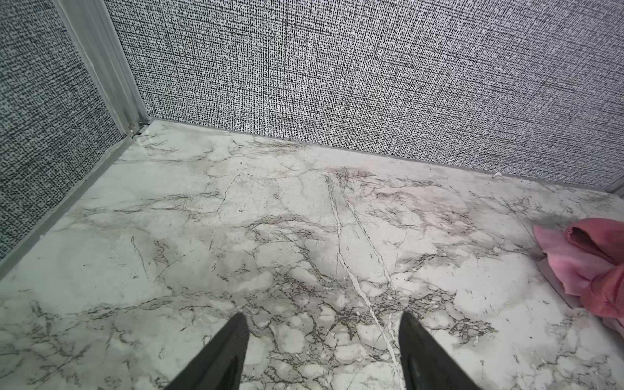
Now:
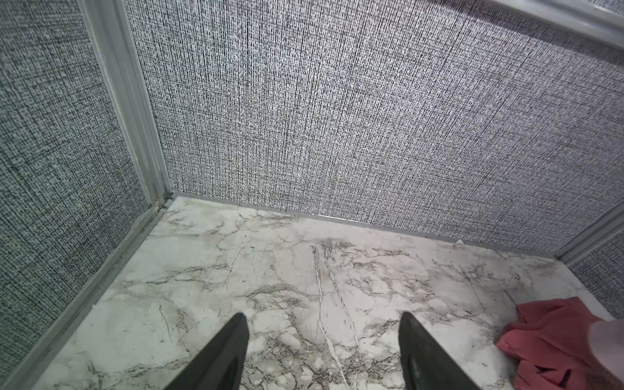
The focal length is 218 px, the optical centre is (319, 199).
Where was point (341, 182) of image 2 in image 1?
[357, 98]
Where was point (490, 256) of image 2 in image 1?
[535, 188]
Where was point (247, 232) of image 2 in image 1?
[243, 159]
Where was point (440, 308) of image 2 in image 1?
[484, 242]
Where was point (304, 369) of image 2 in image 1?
[324, 308]
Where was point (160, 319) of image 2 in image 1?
[133, 252]
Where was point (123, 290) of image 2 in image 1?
[83, 219]
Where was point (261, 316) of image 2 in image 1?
[264, 249]
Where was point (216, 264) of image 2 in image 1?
[205, 192]
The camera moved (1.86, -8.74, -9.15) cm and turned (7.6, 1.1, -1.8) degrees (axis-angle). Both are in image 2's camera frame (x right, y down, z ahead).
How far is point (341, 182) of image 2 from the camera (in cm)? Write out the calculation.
In image 1: (357, 98)
Lens distortion: small, but non-square pixels can throw off triangulation
Depth by eye ≈ 55.1 cm
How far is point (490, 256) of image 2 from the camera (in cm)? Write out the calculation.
In image 1: (535, 188)
Lens distortion: small
With the camera's turn undone = (535, 188) rotated by (-7.6, -1.1, 1.8) degrees = (528, 224)
Shift in x = 528 − 490 = 38 px
Pixels from centre = 528 − 319 = 209 px
Depth = (focal length × move right − pixels from centre × move ahead) / shift = (218 × 1.86 − 209 × (-9.15)) / 38 = (405.48 − (-1912.35)) / 38 = 2317.83 / 38 = 61.0 cm
